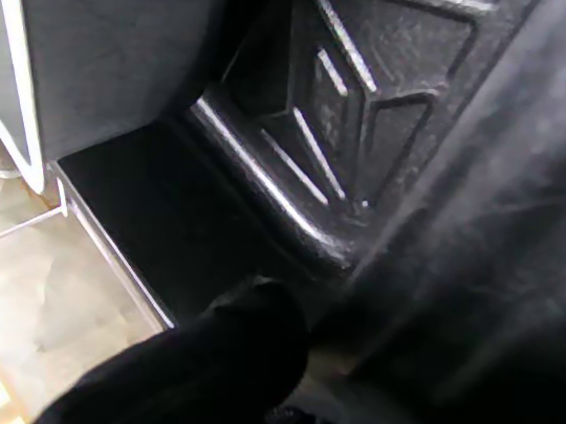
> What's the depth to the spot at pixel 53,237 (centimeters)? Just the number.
85.3
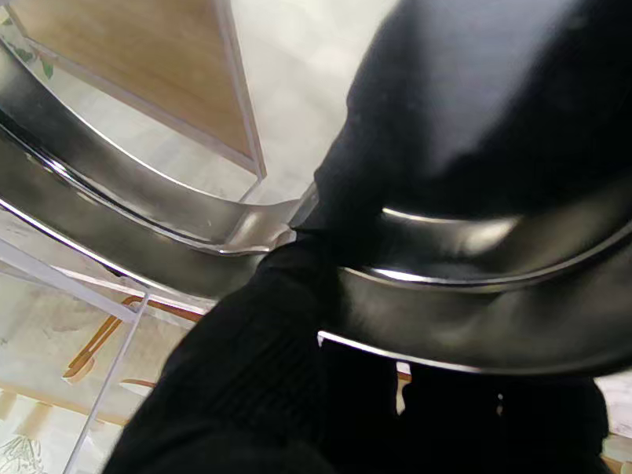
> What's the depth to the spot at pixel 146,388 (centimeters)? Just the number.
65.6
